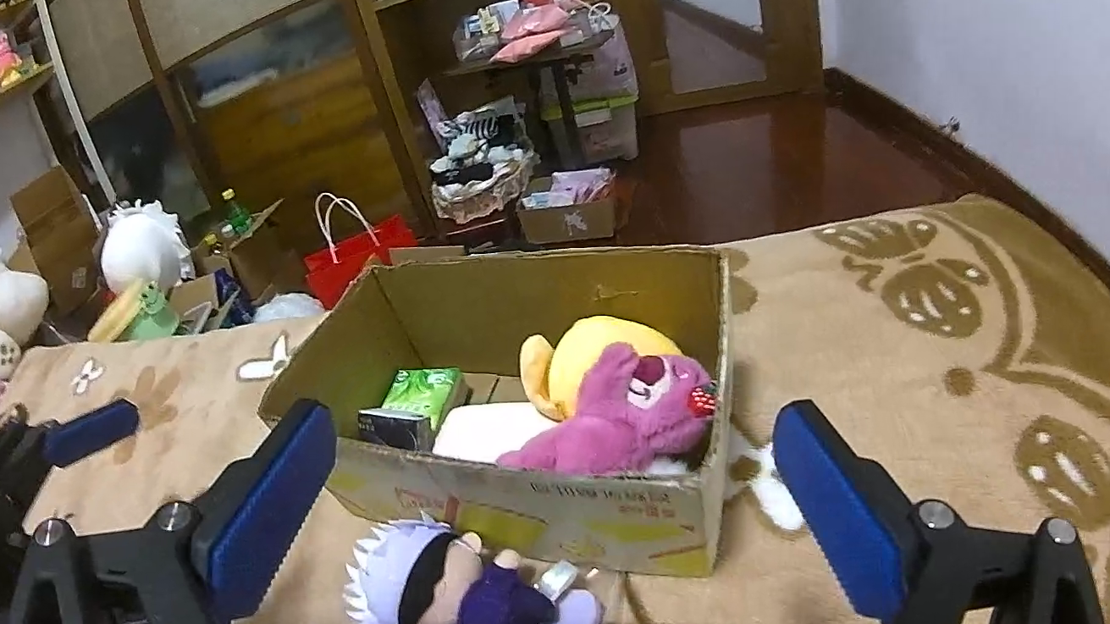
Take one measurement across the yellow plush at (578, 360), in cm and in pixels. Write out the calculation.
Actual size ≈ 7.7 cm
Edges: (525, 390), (643, 324)
Size in the image = sqrt((643 - 525)^2 + (390 - 324)^2) = 135 px
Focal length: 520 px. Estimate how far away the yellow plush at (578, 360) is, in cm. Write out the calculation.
Depth = focal length * actual size / size in the image = 520 * 7.7 / 135 = 29.7 cm
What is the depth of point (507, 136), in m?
1.444
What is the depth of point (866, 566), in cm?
6.2
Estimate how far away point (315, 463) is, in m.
0.093
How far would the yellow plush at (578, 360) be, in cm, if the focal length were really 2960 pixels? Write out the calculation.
Depth = focal length * actual size / size in the image = 2960 * 7.7 / 135 = 168.8 cm
